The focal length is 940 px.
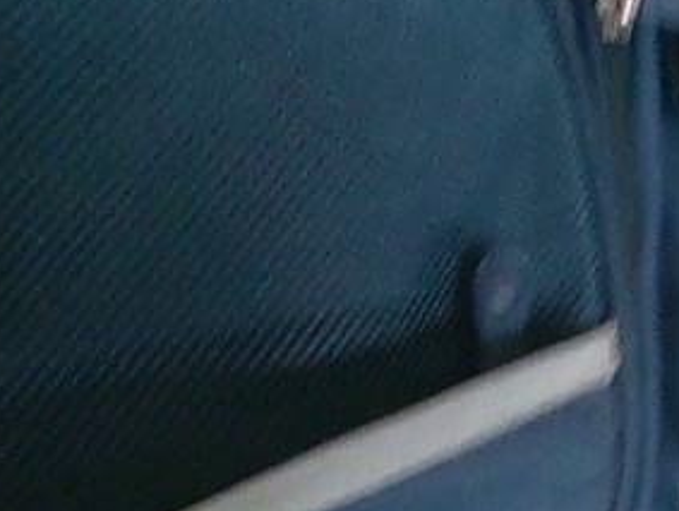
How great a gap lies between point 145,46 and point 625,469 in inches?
4.95

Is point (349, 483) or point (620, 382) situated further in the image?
point (620, 382)

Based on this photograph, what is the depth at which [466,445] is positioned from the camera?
15.8cm

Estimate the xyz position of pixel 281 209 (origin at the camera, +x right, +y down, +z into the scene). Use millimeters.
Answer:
(-9, -7, 155)

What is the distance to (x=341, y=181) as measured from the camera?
0.535ft

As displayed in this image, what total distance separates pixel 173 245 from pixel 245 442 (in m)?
0.033

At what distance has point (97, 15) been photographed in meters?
0.140

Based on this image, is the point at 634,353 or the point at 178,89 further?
the point at 634,353

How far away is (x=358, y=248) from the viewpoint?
0.537 feet

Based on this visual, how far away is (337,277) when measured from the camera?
16.0 cm

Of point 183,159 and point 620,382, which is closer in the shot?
point 183,159

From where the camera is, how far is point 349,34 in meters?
0.166

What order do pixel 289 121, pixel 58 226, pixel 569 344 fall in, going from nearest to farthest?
pixel 58 226 → pixel 289 121 → pixel 569 344

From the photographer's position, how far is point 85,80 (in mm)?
138

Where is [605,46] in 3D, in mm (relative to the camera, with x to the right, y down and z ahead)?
(59, -46, 208)

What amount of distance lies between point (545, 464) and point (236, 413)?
6.2 centimetres

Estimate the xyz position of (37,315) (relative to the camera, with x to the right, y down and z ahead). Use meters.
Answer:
(-0.041, 0.009, 0.133)

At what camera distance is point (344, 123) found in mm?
164

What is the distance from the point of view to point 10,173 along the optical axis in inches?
5.18

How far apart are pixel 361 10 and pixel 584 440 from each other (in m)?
0.090

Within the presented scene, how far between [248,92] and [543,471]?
86 mm

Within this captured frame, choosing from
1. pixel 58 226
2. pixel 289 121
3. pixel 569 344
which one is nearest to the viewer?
pixel 58 226
